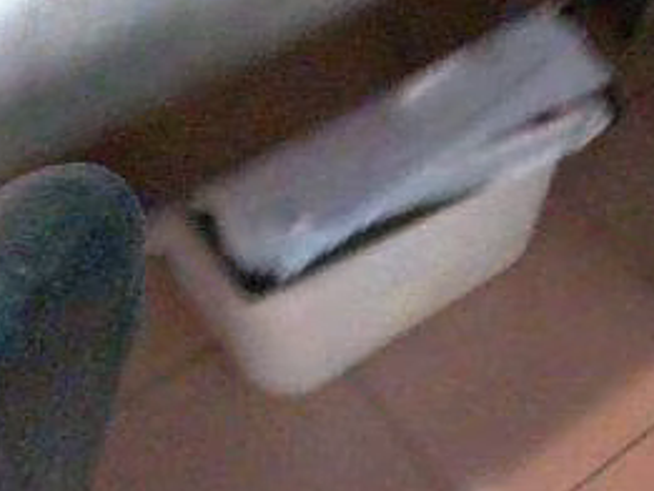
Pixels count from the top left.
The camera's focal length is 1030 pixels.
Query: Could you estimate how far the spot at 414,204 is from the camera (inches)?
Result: 28 inches
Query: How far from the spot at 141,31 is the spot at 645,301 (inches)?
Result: 34 inches
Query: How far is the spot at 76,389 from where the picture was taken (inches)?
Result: 3 inches
